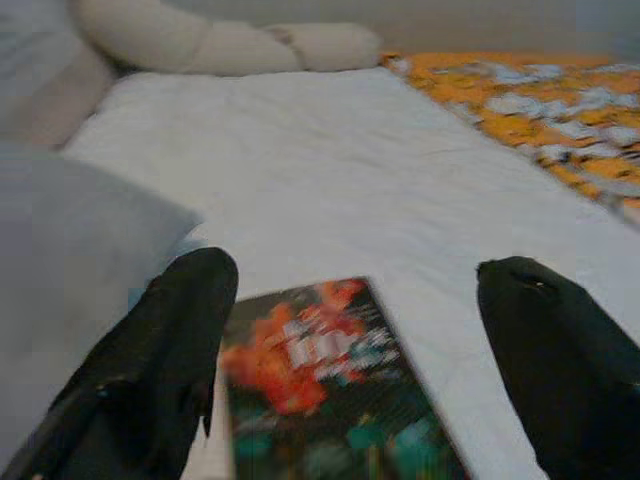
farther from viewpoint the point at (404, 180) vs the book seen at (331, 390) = The point at (404, 180).
